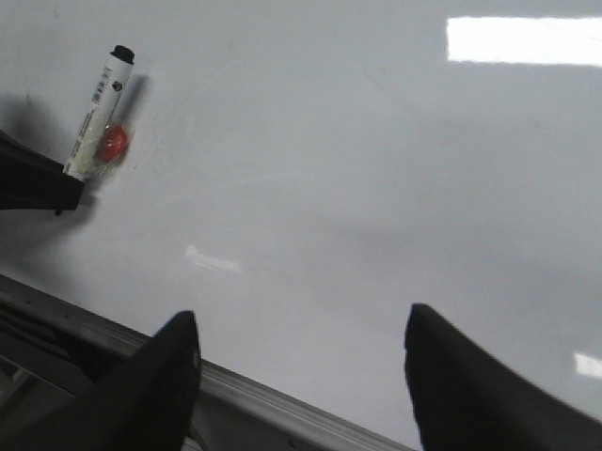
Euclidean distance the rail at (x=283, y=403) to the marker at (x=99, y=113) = 22 cm.
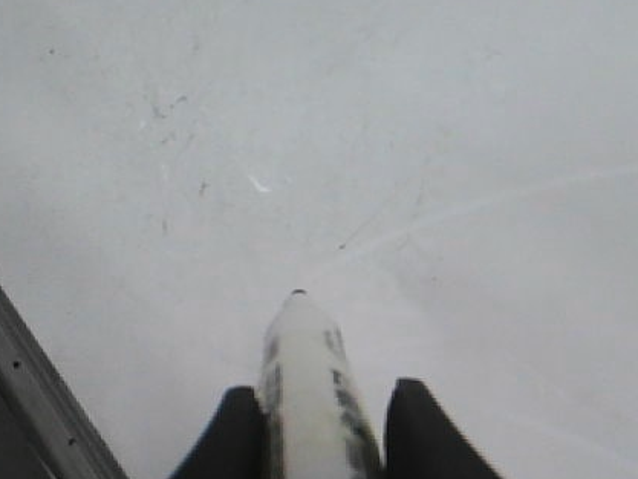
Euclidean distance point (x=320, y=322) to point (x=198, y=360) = 5 cm.
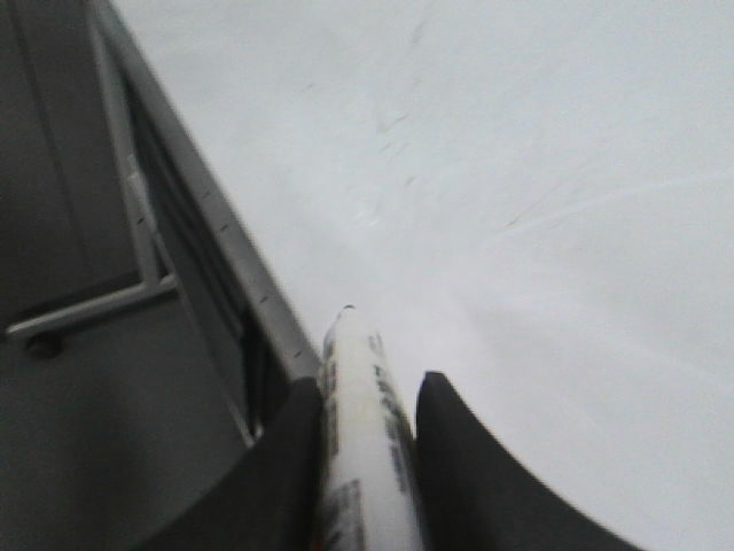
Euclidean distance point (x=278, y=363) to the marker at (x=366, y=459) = 22 cm.
